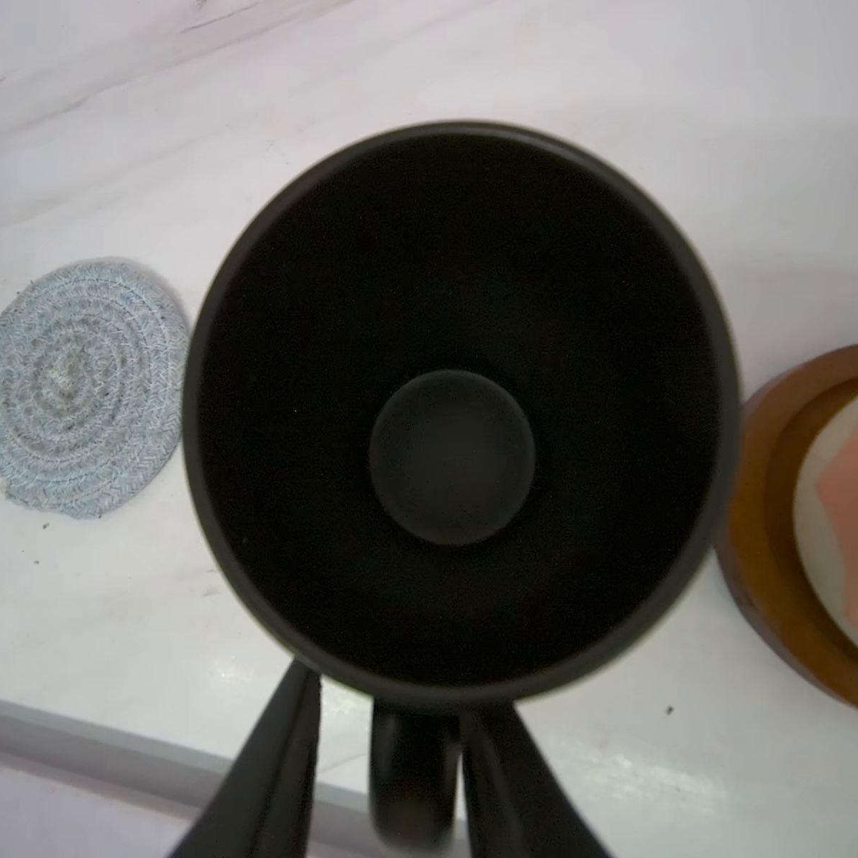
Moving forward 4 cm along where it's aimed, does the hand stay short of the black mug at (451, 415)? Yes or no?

yes

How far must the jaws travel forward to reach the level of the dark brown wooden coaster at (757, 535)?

approximately 5.7 cm

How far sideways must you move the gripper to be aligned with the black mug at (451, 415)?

2.1 cm to the right

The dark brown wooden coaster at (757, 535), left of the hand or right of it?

right

